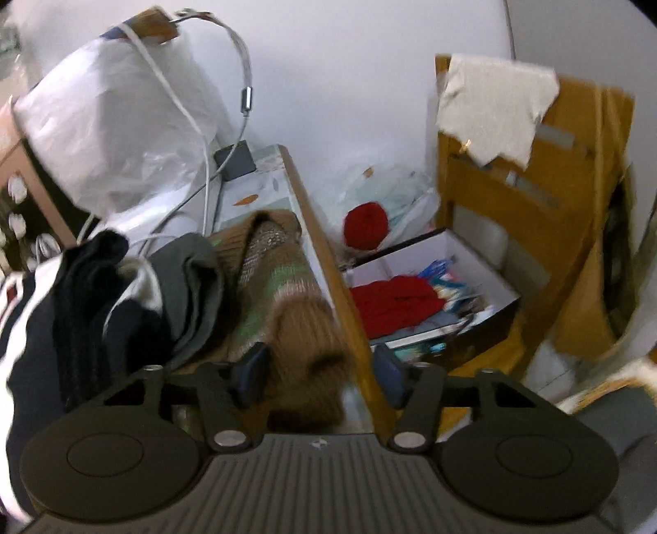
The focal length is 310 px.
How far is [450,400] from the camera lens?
8.1 cm

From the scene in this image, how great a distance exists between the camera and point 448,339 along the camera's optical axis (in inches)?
15.99

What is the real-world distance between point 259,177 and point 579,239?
0.487 meters

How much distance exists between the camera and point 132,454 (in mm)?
43

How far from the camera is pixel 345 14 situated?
0.426 m

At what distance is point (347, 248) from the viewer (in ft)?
1.821

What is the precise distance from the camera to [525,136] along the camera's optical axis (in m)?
0.391

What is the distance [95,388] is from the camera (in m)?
0.103

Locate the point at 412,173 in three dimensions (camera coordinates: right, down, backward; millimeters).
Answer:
(197, -224, -613)

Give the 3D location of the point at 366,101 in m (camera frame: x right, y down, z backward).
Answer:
(0.093, -0.361, -0.548)

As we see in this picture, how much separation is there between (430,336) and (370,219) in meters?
0.234

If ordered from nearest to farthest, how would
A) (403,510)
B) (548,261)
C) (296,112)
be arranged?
1. (403,510)
2. (548,261)
3. (296,112)

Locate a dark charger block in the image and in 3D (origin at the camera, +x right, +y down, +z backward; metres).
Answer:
(236, 160), at (-0.126, -0.173, -0.420)

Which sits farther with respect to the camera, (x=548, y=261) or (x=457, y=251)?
(x=457, y=251)

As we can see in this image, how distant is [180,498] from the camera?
3.7 cm

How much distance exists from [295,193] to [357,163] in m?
0.343

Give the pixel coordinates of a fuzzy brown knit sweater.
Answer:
[296,329]

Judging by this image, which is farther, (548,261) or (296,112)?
(296,112)

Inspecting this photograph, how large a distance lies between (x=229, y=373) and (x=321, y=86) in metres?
0.585
